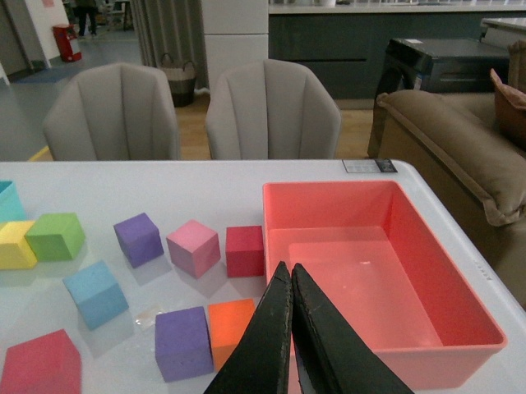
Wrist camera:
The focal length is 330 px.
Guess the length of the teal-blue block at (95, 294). 3.3 in
